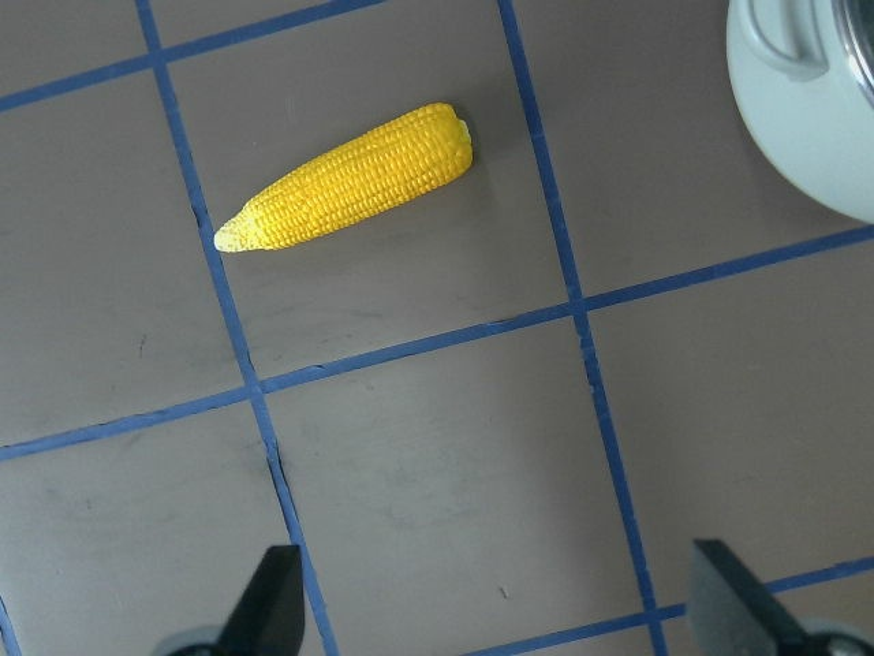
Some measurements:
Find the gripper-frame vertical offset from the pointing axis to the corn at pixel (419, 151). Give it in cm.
Up by 14.3 centimetres
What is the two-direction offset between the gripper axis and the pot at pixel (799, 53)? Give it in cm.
Right by 16.7 centimetres / up by 17.9 centimetres
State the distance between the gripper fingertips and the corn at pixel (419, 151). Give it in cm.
Around 28.5 centimetres
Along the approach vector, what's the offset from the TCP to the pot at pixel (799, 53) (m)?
Around 0.173 metres
